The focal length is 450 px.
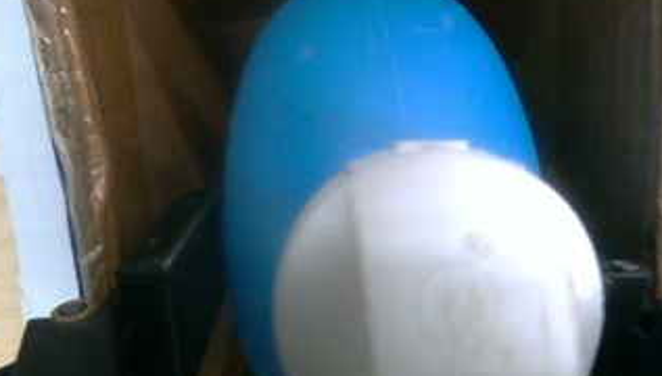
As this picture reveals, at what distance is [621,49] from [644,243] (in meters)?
0.035

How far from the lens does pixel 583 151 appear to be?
9.3 centimetres

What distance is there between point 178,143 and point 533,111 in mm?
85

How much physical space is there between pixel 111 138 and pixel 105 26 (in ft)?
0.070

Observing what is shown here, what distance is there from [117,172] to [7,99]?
0.662 feet

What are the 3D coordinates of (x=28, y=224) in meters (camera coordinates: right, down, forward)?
(-0.164, 0.020, 0.237)

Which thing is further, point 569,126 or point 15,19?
point 15,19

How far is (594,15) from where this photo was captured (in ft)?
0.288

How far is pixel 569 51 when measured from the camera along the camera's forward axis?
97mm

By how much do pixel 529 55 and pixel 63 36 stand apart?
10.0cm

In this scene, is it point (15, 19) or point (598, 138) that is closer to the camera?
point (598, 138)

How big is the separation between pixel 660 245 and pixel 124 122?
0.093 metres

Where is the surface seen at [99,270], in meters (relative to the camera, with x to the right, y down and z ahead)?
(-0.035, 0.012, 0.066)

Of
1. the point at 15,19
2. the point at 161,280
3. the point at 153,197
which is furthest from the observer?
the point at 15,19

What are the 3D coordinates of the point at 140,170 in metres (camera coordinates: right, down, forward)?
(-0.035, -0.003, 0.081)

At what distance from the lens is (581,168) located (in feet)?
0.287

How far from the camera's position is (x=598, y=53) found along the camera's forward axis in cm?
8.7

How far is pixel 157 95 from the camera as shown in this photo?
0.108 m

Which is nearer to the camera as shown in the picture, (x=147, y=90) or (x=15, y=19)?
(x=147, y=90)

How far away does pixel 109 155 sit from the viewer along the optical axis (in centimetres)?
7.9

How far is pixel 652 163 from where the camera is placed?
7.6cm

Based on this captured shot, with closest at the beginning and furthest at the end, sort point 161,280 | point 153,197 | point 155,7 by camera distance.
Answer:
point 161,280, point 153,197, point 155,7

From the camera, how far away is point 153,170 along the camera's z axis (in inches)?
3.41
